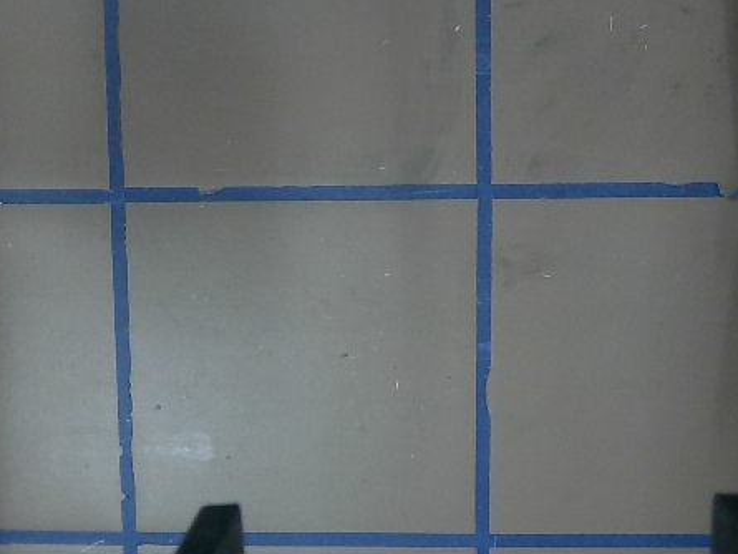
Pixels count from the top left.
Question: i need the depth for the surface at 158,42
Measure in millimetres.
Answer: 505 millimetres.

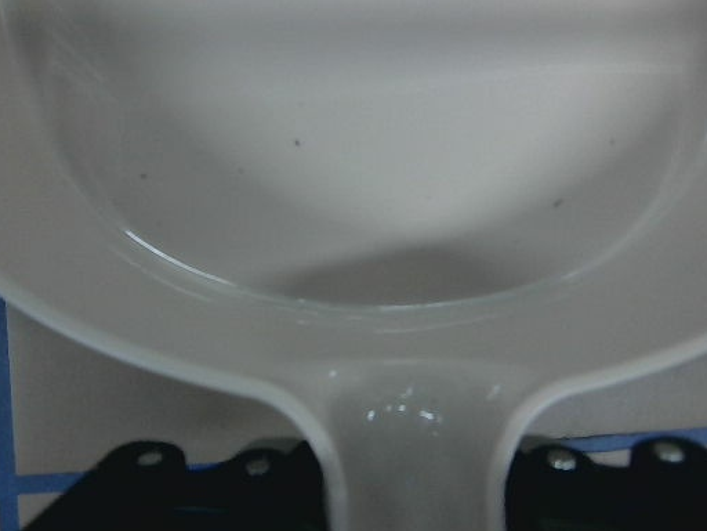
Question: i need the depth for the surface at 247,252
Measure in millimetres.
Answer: 180 millimetres.

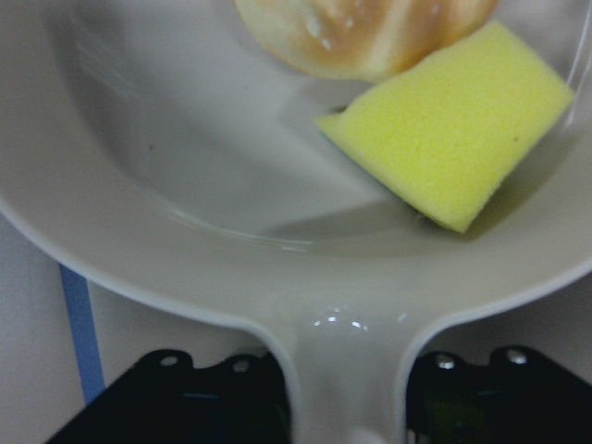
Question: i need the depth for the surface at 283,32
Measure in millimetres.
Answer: 151 millimetres.

